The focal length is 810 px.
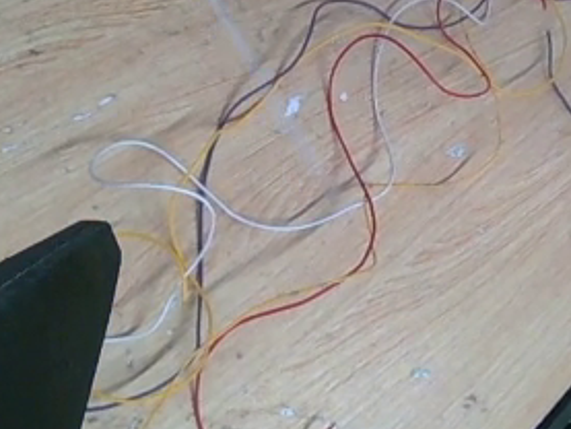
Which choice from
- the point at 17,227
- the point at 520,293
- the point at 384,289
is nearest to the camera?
the point at 17,227

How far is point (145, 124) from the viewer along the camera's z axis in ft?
1.384

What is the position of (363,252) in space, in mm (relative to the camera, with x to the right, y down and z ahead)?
(45, 21, 465)

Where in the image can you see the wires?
(238,104)

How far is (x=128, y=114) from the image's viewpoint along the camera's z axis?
41.9 centimetres

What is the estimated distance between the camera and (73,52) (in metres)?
0.411

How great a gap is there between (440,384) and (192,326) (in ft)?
0.507

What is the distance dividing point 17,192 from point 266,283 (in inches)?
5.26

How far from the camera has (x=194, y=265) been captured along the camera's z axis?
42.1 cm

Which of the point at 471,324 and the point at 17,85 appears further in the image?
the point at 471,324

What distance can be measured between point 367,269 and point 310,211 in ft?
0.157

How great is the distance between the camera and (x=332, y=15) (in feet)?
1.589

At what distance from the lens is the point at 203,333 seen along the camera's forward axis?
1.368ft

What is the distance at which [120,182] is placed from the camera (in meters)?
0.411

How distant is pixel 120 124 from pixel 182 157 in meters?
0.036

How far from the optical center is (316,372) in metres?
0.441

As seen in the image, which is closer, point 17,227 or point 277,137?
point 17,227

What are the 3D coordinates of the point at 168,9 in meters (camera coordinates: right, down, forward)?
(-0.063, -0.112, 0.437)
